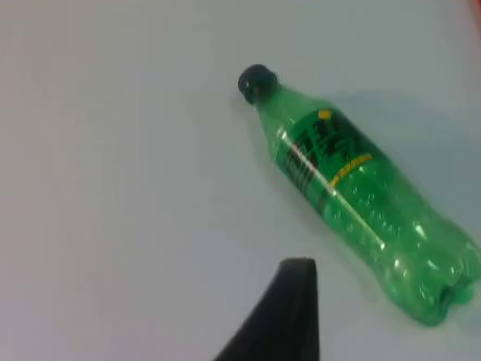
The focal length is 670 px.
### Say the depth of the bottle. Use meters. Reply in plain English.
The bottle appears at a camera distance of 0.400 metres.

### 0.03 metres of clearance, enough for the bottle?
no

